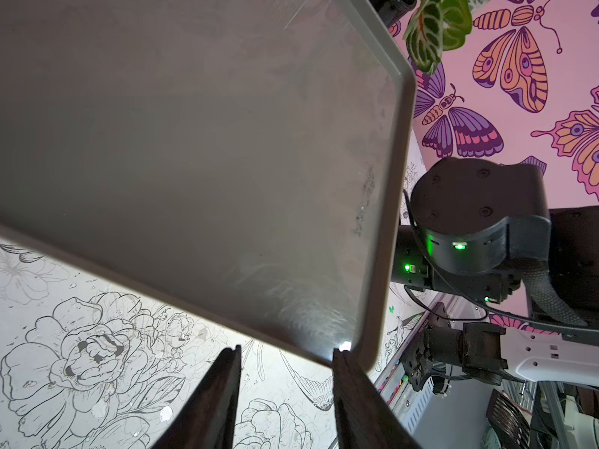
Camera-wise, point <523, 53> or point <79, 326>, which is closer?
A: point <79, 326>
B: point <523, 53>
Answer:
A
Estimate the camera's range to point <483, 108>.
A: 1.165 m
B: 2.239 m
C: 0.606 m
D: 0.315 m
Answer:
C
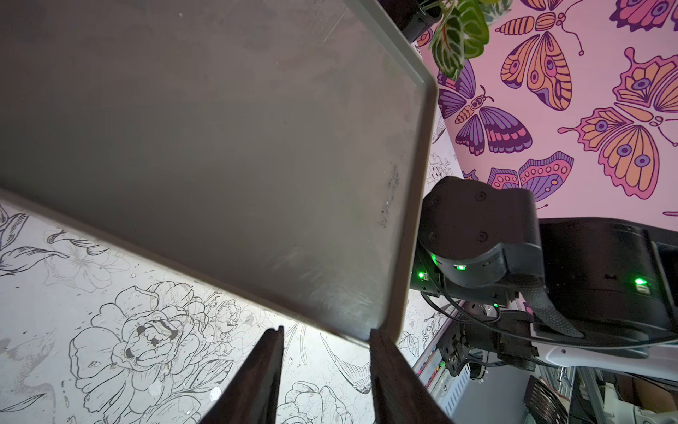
Camera-wise, point <84, 387> or point <528, 55>, which is closer?
A: point <84, 387>
B: point <528, 55>
Answer:
A
Estimate the camera's range to point <178, 228>.
A: 0.042 m
B: 0.084 m
C: 0.021 m
D: 0.010 m
Answer:
B
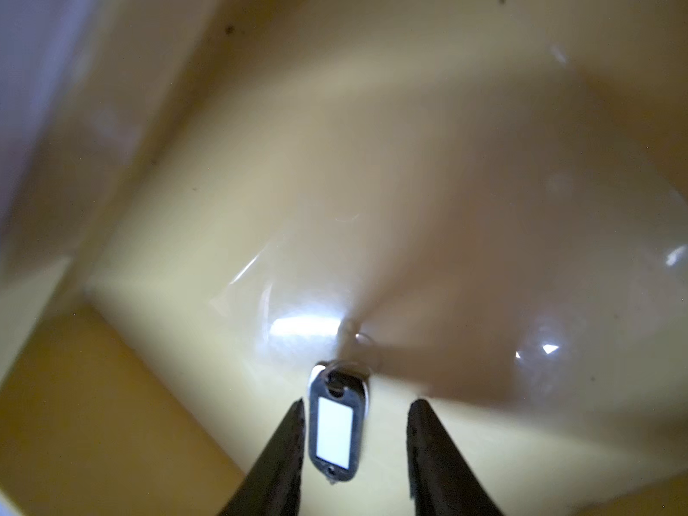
Estimate the camera's range to point <461, 483>.
A: 0.090 m
B: 0.188 m
C: 0.130 m
D: 0.063 m
Answer:
D
